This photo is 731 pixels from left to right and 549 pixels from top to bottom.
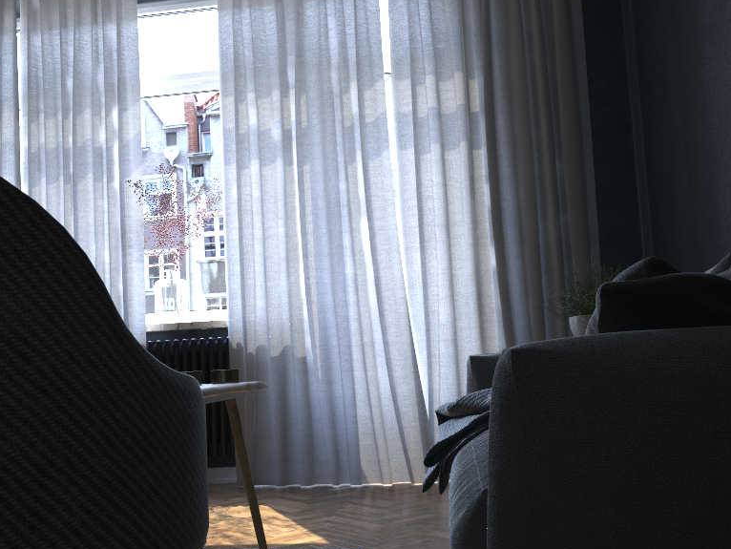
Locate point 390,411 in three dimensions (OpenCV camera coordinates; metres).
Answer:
(0.12, 0.66, 4.08)

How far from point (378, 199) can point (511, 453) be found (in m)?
3.30

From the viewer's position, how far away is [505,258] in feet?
13.3

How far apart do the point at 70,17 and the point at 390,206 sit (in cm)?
202

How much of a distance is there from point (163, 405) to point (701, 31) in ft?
9.08

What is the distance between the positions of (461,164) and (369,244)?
0.59 meters

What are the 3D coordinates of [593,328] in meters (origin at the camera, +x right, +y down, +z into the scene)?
(0.29, 0.07, 1.08)

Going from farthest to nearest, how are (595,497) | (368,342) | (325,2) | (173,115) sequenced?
(173,115) → (325,2) → (368,342) → (595,497)

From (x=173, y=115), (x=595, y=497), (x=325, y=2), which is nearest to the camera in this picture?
(x=595, y=497)

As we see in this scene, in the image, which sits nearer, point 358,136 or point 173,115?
point 358,136

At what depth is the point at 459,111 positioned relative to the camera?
13.8 ft

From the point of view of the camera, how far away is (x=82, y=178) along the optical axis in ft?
14.3

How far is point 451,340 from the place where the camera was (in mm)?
4100

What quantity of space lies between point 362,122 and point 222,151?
73 centimetres

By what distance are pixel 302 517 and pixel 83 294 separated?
2562mm

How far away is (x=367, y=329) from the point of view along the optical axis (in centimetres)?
407

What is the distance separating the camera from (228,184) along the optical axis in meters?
4.28

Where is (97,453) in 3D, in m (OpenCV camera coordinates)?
(-0.27, 0.18, 0.85)

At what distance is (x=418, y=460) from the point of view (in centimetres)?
398

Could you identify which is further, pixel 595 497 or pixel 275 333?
pixel 275 333

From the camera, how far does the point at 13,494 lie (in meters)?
0.79

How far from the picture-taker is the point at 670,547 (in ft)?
2.67
